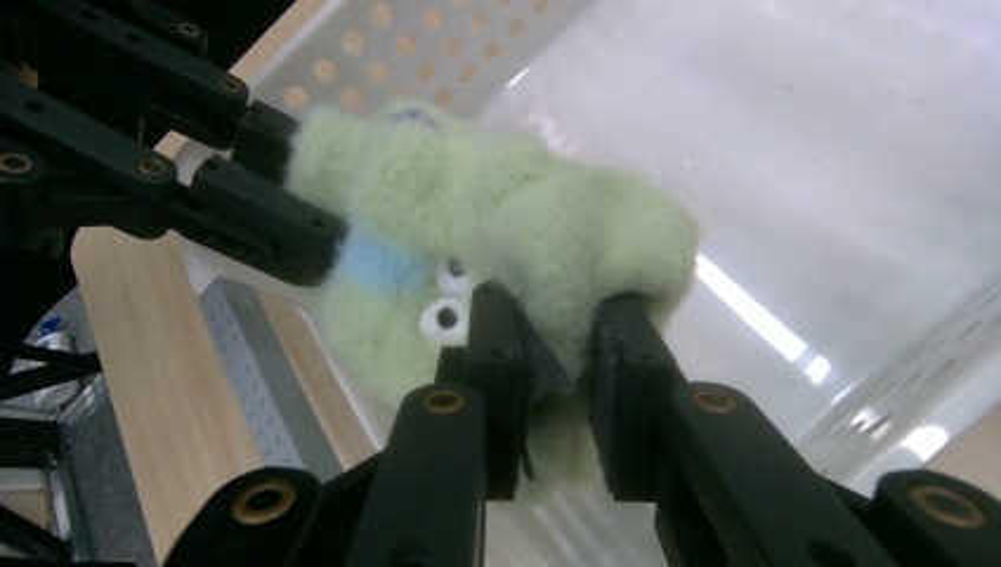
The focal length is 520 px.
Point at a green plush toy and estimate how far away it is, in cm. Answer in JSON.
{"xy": [470, 209], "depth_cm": 9.4}
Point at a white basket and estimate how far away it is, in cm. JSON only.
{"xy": [803, 112], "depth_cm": 18.7}
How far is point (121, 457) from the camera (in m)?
1.15
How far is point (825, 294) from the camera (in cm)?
16.5
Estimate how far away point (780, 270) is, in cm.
17.3
